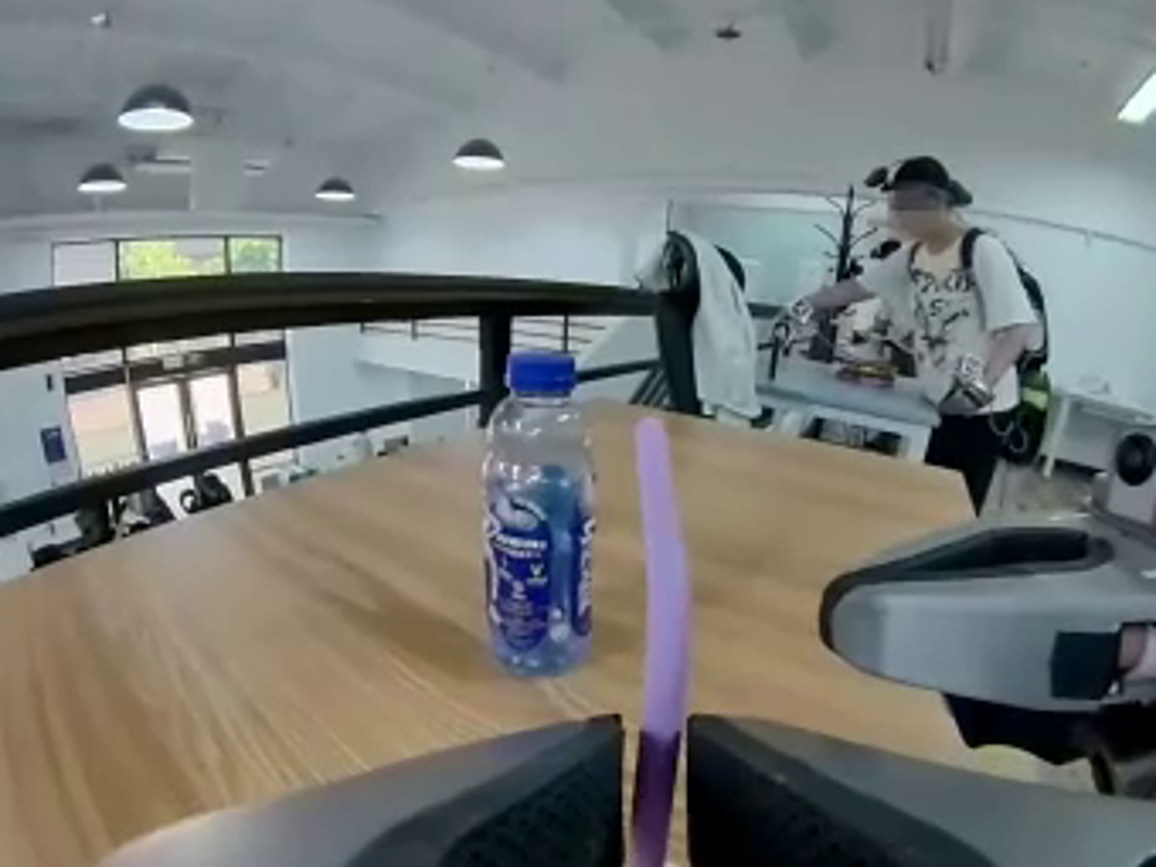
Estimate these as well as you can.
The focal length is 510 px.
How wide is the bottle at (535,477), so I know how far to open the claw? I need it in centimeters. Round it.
About 6 centimeters across.
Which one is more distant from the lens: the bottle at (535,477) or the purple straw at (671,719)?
The bottle is deeper.
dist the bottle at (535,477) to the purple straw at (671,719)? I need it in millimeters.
approx 206 millimeters
